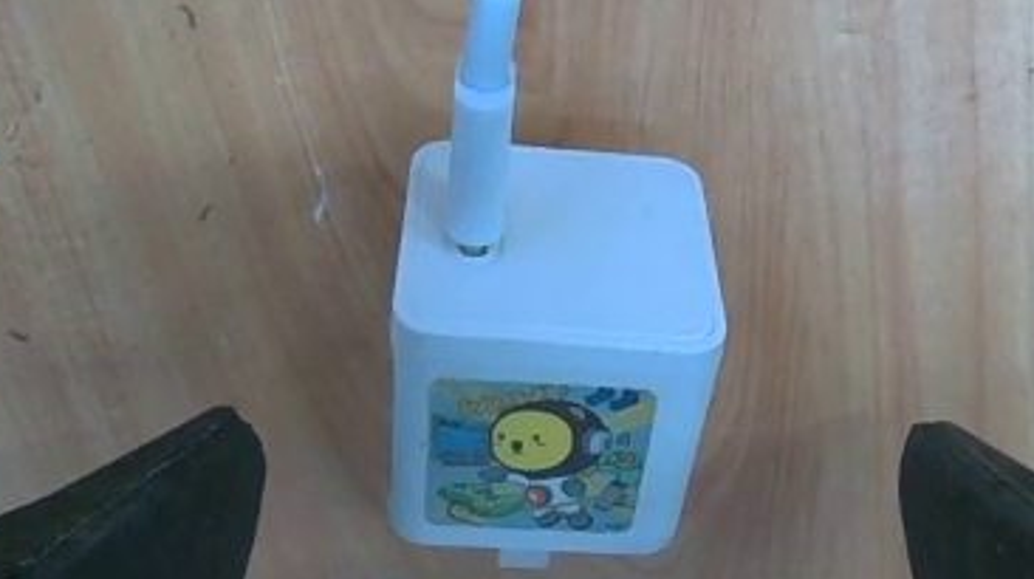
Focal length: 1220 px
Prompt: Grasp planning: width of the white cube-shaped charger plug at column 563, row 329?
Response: roughly 0.03 m

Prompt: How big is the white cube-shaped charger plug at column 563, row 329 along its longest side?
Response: roughly 0.04 m

